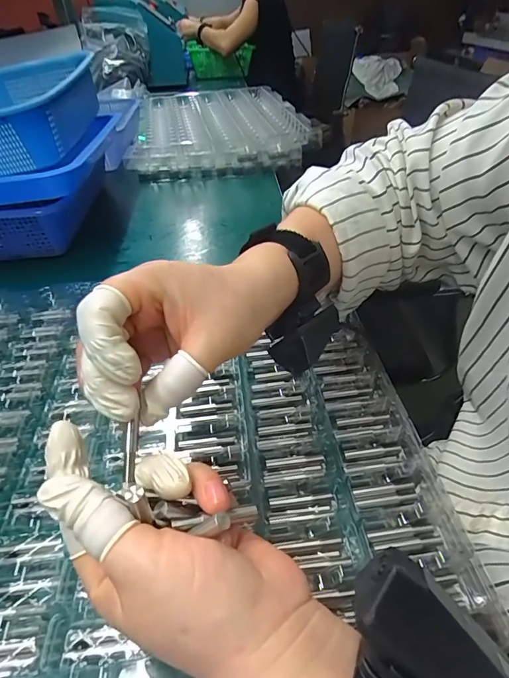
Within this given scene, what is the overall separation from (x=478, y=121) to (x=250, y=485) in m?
0.299

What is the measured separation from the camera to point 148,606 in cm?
15.0

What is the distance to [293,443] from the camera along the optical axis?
314 mm

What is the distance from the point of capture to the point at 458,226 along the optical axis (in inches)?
12.56

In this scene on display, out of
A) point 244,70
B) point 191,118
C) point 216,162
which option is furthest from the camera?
point 244,70

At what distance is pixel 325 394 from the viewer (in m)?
0.349

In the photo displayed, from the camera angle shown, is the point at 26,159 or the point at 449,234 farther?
the point at 26,159

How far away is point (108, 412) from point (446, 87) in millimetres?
1030

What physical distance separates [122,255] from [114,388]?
1.431 feet

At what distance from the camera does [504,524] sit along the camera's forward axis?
30.2cm

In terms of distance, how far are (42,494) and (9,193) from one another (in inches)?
17.59

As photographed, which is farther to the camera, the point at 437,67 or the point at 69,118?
the point at 437,67

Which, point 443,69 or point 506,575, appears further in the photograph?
point 443,69

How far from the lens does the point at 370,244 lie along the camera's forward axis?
314 mm

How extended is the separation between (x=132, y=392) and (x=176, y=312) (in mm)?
46

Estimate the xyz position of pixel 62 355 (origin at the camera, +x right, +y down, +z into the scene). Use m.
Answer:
(-0.192, 0.016, 0.409)

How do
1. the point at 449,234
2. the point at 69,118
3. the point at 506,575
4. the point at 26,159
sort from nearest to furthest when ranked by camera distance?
the point at 506,575
the point at 449,234
the point at 26,159
the point at 69,118

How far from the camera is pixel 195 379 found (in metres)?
0.211

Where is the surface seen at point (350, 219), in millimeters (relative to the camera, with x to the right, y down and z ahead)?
(71, -88, 299)

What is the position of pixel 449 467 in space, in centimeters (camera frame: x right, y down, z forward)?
(18.3, 12.1, 38.4)

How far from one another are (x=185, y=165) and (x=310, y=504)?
71.0 cm

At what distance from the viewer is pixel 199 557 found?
0.159m

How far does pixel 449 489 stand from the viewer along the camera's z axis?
35.6cm
